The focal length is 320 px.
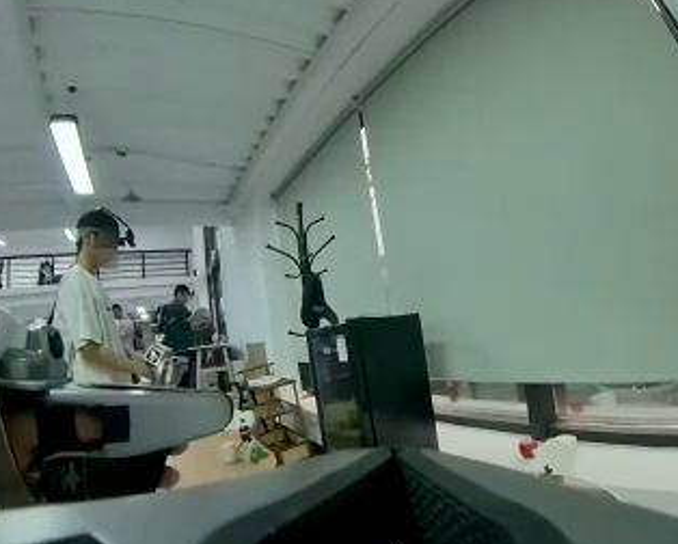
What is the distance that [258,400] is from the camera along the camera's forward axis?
2.77 m

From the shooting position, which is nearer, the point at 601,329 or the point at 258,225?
the point at 601,329

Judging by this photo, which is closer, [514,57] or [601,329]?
[601,329]

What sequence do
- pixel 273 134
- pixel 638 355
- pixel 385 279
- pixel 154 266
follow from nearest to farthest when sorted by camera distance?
pixel 638 355 < pixel 385 279 < pixel 273 134 < pixel 154 266

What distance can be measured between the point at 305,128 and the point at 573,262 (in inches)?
89.46

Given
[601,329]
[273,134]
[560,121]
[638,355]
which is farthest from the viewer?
[273,134]

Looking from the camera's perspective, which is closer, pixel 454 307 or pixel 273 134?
pixel 454 307

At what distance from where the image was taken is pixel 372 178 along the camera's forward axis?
83.13 inches

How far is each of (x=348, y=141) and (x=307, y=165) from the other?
695mm

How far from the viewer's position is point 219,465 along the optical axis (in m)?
1.51

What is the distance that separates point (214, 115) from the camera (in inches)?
106.36

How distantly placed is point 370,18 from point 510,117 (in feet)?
3.55

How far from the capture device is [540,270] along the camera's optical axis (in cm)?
113.2

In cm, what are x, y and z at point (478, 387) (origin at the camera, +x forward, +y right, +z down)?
(183.7, 85.6, 72.8)

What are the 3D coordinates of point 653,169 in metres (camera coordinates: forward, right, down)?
(0.744, 0.999, -0.363)

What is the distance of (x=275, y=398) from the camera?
2866mm

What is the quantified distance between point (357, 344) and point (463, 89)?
1321mm

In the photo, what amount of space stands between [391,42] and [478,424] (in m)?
2.26

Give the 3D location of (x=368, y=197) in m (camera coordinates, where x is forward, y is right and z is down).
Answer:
(2.157, 0.186, -0.498)

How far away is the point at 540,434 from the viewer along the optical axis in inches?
45.14

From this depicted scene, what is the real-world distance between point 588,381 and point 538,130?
101.8 cm

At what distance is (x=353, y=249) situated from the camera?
7.658ft

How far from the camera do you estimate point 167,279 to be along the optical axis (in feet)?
19.24
